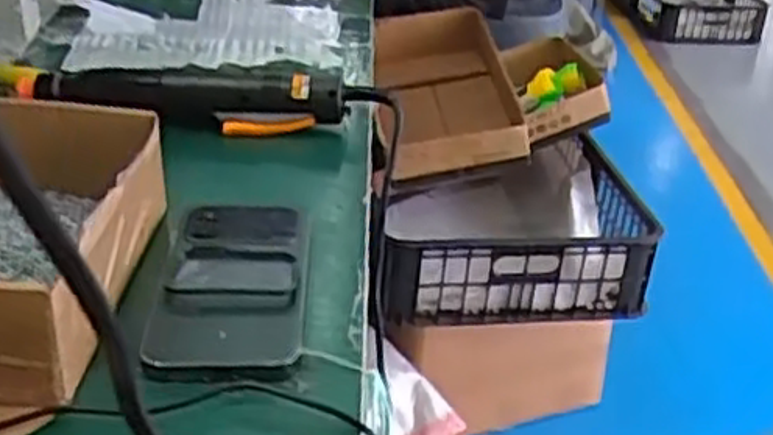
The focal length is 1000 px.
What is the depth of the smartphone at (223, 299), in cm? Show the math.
Opposite edges: (223, 204), (224, 372)
Actual span across the line of sight ~ 9.6 cm
Span in the image = sqrt((224 - 223)**2 + (372 - 204)**2) = 168 px
Depth = focal length * actual span / span in the image = 1000 * 9.6 / 168 = 57.1 cm
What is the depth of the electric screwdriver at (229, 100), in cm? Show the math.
Opposite edges: (32, 98), (391, 100)
Actual span across the line of sight ~ 26.9 cm
Span in the image = sqrt((391 - 32)**2 + (100 - 98)**2) = 359 px
Depth = focal length * actual span / span in the image = 1000 * 26.9 / 359 = 74.9 cm
